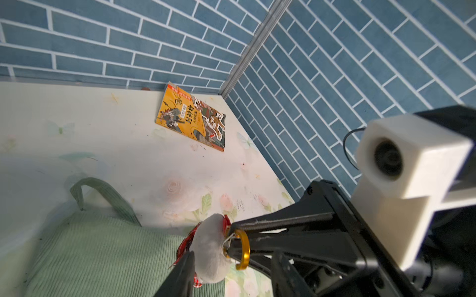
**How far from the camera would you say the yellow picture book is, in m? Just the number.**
0.536

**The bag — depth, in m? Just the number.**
0.263

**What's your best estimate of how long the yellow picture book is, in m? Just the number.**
0.222

